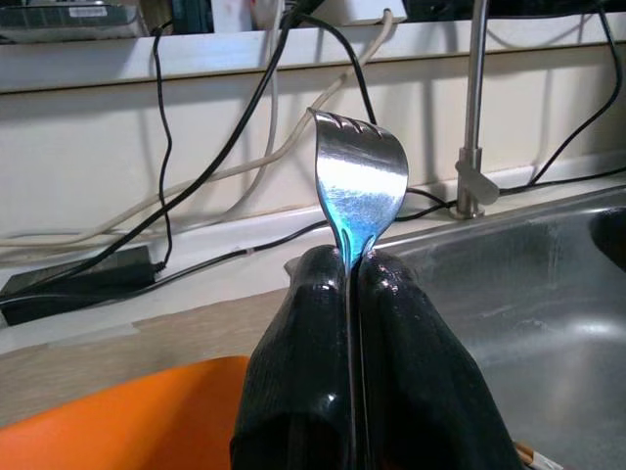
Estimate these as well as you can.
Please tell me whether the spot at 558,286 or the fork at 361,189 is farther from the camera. spot at 558,286
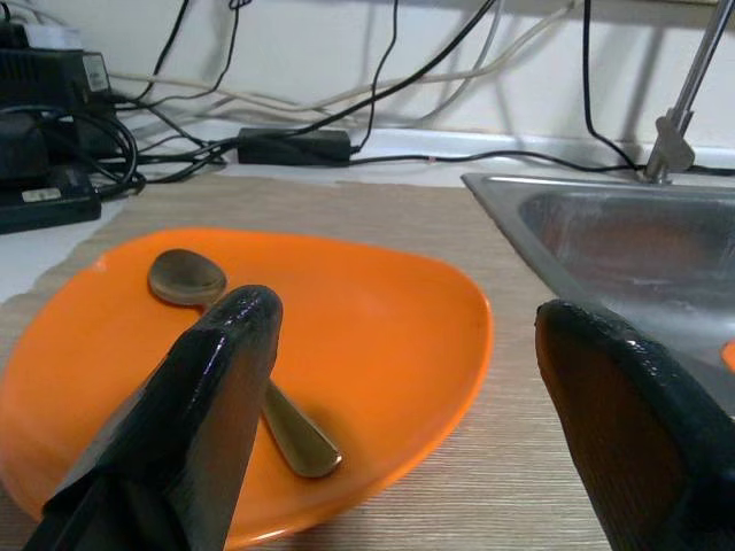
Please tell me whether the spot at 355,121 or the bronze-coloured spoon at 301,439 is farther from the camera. spot at 355,121
